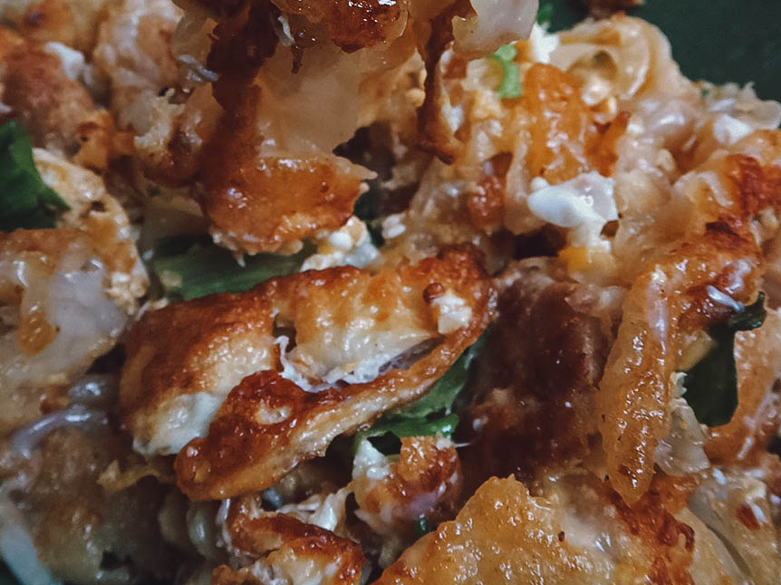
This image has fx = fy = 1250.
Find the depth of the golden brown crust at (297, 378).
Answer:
16.4 cm or so.
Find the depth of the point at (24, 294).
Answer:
17.0 cm or so.
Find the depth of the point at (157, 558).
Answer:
16.8 cm or so.
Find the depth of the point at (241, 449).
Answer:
15.6 cm or so.
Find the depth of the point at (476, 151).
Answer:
18.3 cm or so.
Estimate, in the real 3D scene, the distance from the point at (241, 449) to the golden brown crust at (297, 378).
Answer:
About 1.3 cm.
